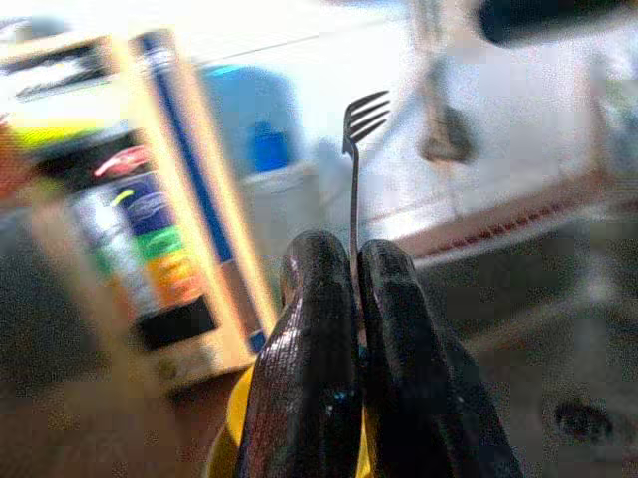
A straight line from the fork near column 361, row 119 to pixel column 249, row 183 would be 23.3cm long.
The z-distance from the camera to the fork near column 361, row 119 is 49.1cm.
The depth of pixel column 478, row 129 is 54.4cm.
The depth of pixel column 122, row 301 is 28.3cm.
